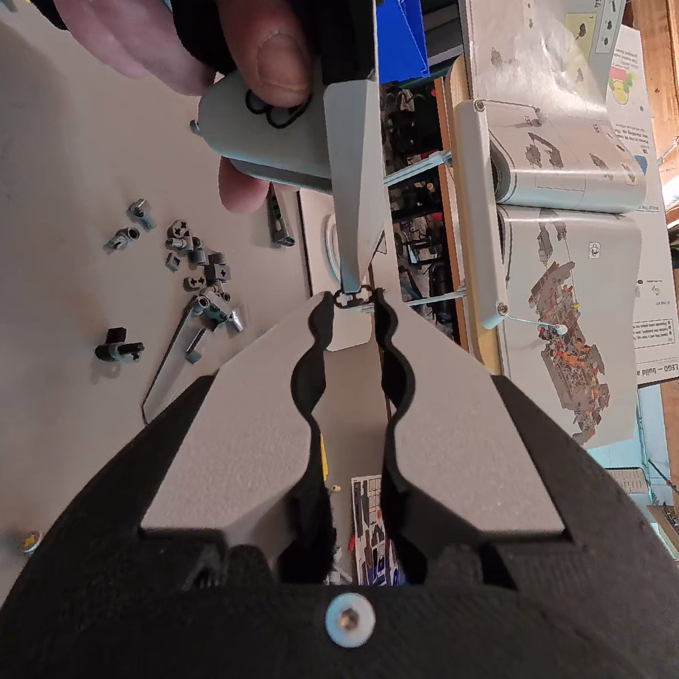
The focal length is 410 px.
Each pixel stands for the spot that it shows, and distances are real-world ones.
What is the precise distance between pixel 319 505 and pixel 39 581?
33.8 centimetres

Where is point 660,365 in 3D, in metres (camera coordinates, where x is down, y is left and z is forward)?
(0.031, -0.378, 0.471)

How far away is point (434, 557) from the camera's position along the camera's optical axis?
0.072 meters

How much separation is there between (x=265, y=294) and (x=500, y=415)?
27.8 centimetres

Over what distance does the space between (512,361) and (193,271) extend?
0.293m

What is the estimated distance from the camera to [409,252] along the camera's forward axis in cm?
419.3

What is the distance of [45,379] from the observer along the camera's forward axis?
0.587ft

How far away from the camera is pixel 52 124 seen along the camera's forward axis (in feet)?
0.634

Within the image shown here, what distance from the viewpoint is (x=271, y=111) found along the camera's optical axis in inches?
5.15

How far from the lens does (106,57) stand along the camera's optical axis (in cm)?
15.0

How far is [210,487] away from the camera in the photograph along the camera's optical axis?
0.070 m

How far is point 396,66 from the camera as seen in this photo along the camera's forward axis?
634mm

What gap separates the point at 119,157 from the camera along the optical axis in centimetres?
22.5

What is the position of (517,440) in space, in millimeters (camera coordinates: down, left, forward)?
(19, -34, 77)

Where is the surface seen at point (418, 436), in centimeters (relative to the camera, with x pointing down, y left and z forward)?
(1.9, -1.5, 7.8)
